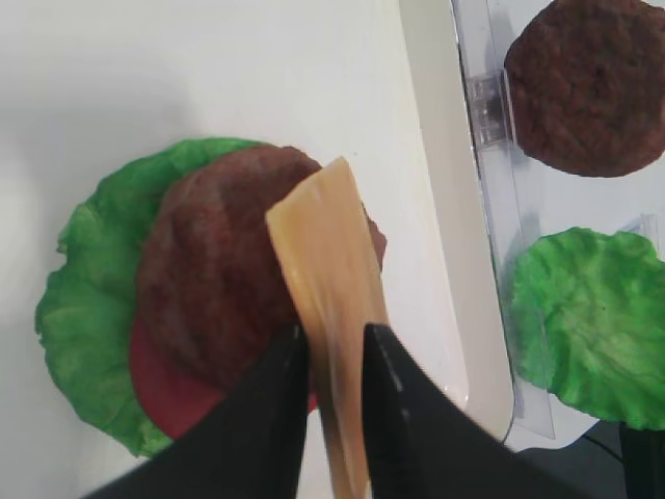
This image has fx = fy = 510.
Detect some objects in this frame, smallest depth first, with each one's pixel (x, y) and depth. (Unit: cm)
brown burger patty: [213, 293]; 15.4 cm
green lettuce leaf: [84, 314]; 16.5 cm
red tomato slice: [175, 400]; 17.0 cm
brown burger patty: [587, 77]; 23.8 cm
clear plastic holder: [487, 92]; 27.2 cm
green lettuce leaf: [588, 307]; 28.4 cm

